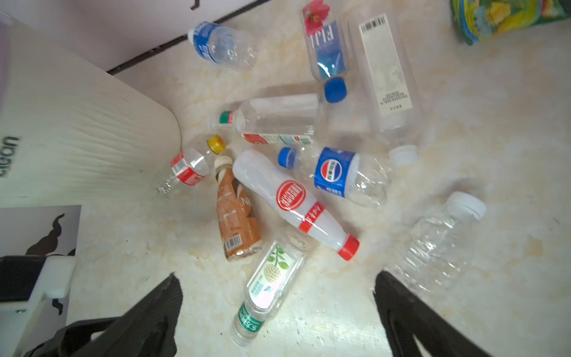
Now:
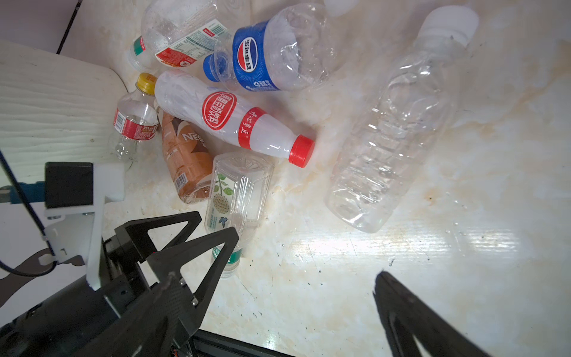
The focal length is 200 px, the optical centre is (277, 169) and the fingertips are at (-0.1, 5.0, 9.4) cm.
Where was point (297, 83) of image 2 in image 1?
[362, 200]
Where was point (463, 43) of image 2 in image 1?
[477, 218]
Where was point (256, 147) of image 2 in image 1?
[314, 234]
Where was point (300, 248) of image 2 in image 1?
[323, 330]
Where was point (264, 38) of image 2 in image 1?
[349, 167]
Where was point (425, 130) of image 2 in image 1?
[445, 261]
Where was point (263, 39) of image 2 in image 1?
[348, 167]
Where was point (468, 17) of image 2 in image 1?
[480, 205]
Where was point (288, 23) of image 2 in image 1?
[371, 167]
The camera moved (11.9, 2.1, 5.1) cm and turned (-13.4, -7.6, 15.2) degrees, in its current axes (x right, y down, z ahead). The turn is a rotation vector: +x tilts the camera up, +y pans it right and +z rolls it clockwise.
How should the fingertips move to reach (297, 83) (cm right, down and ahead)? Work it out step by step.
Match in image 1: (362, 200)
Lens distortion: small
Without the rotation = (362, 200) rotated by (13.4, 7.6, -15.2) degrees = (395, 125)
Disparity in x = 395 - 297 = 98 px
Pixels from centre = 395 - 277 = 118 px
Depth = (focal length * move right - pixels from centre * move ahead) / disparity = (200 * 11.9 - 118 * 5.1) / 98 = (2380 - 601.8) / 98 = 1778.2 / 98 = 18.1 cm
Right of the camera ≈ 1.8 cm
Down from the camera ≈ -7.3 cm
From the fingertips = (right, down, depth) - fingertips = (1.8, -7.3, 18.1) - (-0.1, 5.0, 9.4) = (1.9, -12.3, 8.7) cm
Would closing now pinch that exact spot? no
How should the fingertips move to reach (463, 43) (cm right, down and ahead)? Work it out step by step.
Match in image 1: (477, 218)
Lens distortion: small
Without the rotation = (477, 218) rotated by (13.4, 7.6, -15.2) degrees = (539, 108)
Disparity in x = 539 - 463 = 76 px
Pixels from centre = 539 - 277 = 262 px
Depth = (focal length * move right - pixels from centre * move ahead) / disparity = (200 * 11.9 - 262 * 5.1) / 76 = (2380 - 1336.2) / 76 = 1043.8 / 76 = 13.7 cm
Right of the camera ≈ 12.8 cm
Down from the camera ≈ -8.1 cm
From the fingertips = (right, down, depth) - fingertips = (12.8, -8.1, 13.7) - (-0.1, 5.0, 9.4) = (12.9, -13.1, 4.3) cm
Would closing now pinch that exact spot? no
